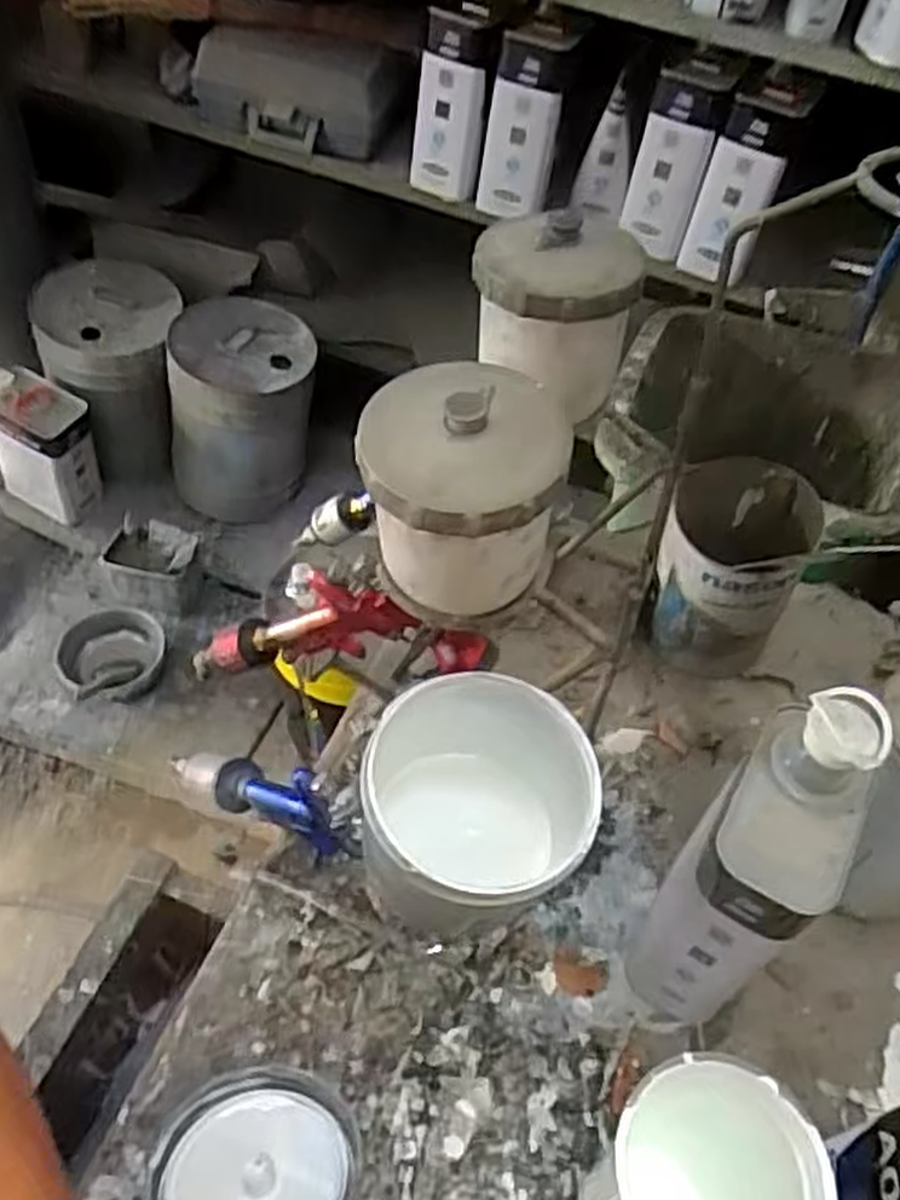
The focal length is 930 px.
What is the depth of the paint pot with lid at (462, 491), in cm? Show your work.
Endpoints: (462, 361), (462, 621)
True span ≈ 13.4 cm
Span in pixels = 621 − 361 = 260 px
Distance = focal length × true span / span in pixels = 930 × 13.4 / 260 = 47.9 cm
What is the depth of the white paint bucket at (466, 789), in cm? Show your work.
Endpoints: (477, 671), (477, 934)
True span ≈ 11.9 cm
Span in pixels = 934 − 671 = 263 px
Distance = focal length × true span / span in pixels = 930 × 11.9 / 263 = 42.1 cm
